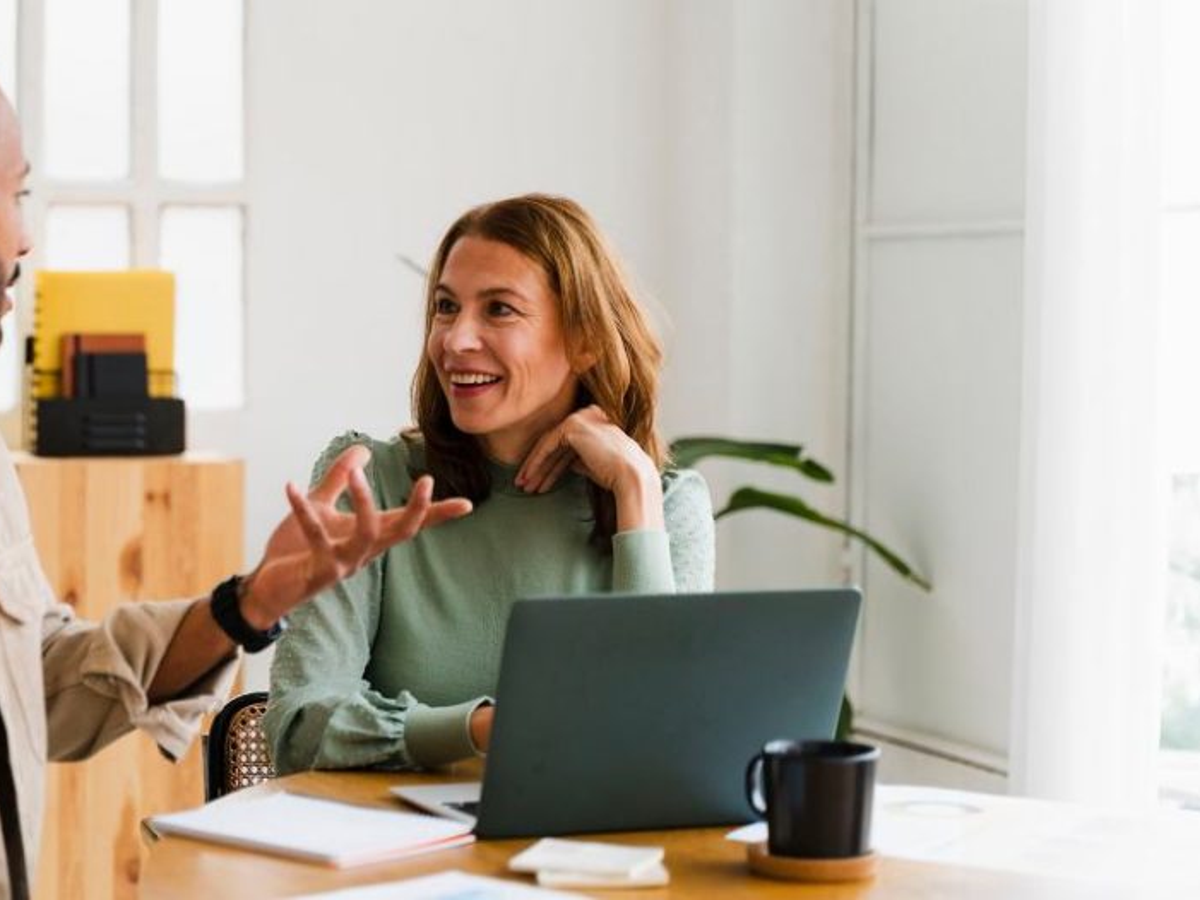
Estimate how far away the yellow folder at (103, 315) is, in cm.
412.1
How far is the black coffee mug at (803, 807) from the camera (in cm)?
185.8
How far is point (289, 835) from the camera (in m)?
1.986
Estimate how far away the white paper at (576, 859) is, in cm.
187.0
